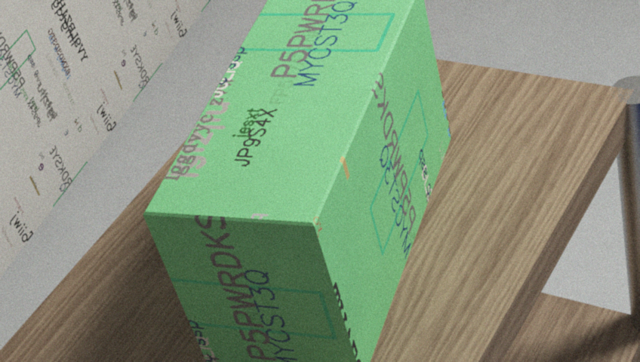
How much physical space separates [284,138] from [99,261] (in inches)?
5.06

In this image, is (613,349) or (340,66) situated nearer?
(340,66)

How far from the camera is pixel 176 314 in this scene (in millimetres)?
468

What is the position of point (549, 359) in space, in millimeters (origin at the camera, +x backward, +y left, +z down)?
(-592, -109, 85)

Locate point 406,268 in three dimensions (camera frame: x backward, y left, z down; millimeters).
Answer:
(-459, -32, 32)

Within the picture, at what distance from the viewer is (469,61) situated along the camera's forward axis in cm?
152.2

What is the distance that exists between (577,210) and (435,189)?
55mm

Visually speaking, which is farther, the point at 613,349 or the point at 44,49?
the point at 44,49

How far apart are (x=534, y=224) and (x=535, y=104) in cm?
7.1

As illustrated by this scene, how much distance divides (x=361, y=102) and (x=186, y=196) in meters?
0.067

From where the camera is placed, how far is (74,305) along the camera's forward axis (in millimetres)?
485

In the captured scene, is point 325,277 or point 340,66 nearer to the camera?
point 325,277

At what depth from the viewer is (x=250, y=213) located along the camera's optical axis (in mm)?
385

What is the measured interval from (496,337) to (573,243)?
0.849 m

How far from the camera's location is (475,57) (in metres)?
1.525

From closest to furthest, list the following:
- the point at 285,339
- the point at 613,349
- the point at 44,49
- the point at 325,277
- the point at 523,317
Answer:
the point at 325,277 < the point at 285,339 < the point at 523,317 < the point at 613,349 < the point at 44,49

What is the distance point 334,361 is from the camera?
419 millimetres

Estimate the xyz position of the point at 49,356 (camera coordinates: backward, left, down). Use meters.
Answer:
(-0.466, 0.102, 0.066)

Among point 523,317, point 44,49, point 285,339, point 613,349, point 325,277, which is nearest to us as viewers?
point 325,277

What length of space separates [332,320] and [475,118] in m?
0.145

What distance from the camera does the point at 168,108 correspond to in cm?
159.0

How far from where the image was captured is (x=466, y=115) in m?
0.518

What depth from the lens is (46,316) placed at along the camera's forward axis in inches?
19.03
